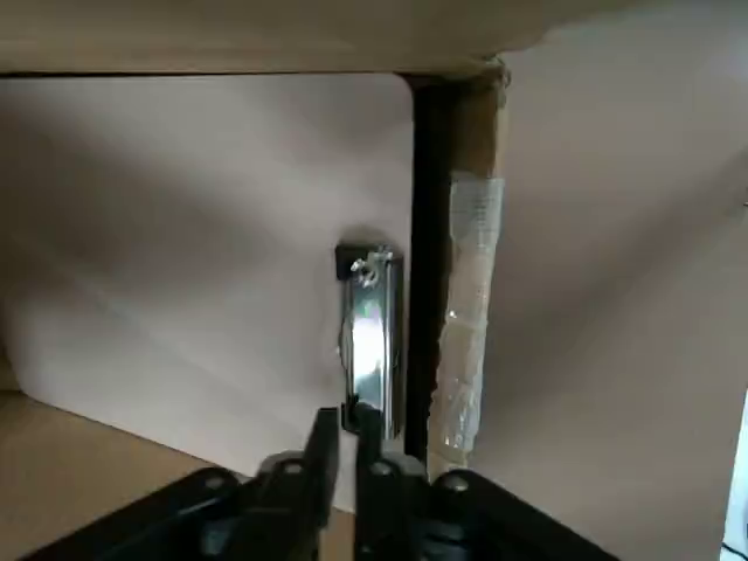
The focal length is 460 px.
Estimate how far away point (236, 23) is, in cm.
8.9
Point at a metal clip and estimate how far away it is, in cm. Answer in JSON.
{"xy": [369, 269], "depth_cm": 12.5}
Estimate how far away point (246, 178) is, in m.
0.13
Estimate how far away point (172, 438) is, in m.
0.16
